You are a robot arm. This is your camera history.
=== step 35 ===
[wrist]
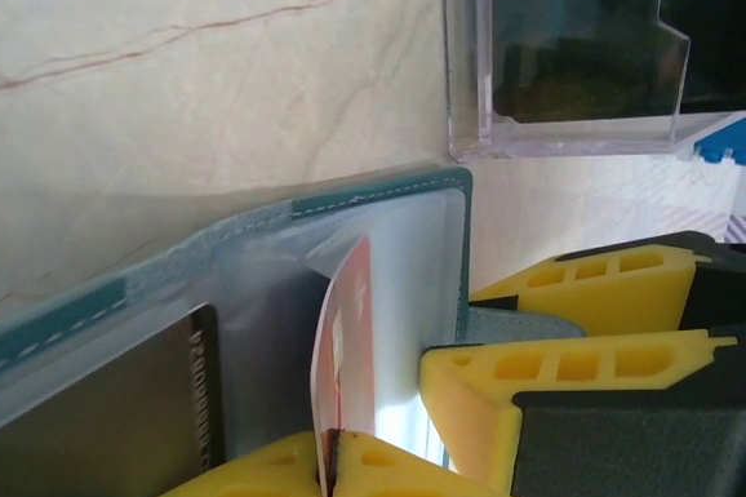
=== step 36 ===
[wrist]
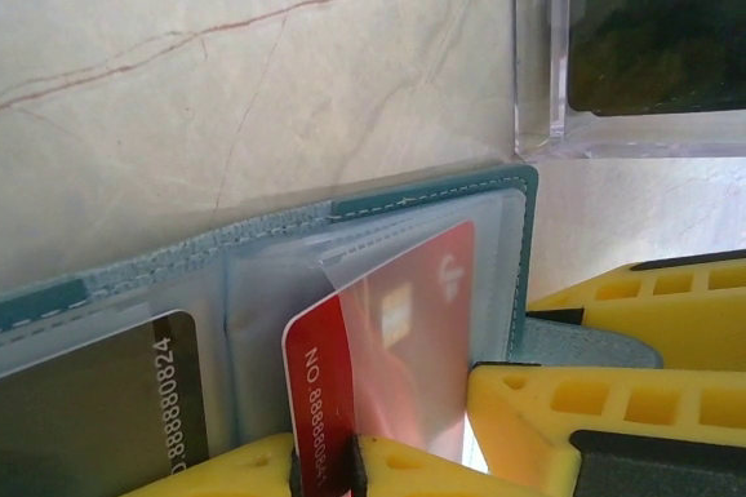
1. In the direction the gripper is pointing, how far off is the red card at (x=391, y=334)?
It's 1.1 cm.
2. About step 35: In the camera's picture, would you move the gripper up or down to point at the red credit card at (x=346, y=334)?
Direction: up.
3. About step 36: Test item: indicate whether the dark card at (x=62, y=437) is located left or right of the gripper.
For the dark card at (x=62, y=437), it's left.
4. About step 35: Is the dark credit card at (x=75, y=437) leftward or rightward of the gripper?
I'd say left.
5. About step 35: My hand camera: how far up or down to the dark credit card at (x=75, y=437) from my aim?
1.9 cm up in the wrist view.
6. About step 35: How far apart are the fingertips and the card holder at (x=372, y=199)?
Estimated at 5.4 cm.
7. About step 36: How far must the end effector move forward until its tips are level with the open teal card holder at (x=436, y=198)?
Roughly 3.1 cm.
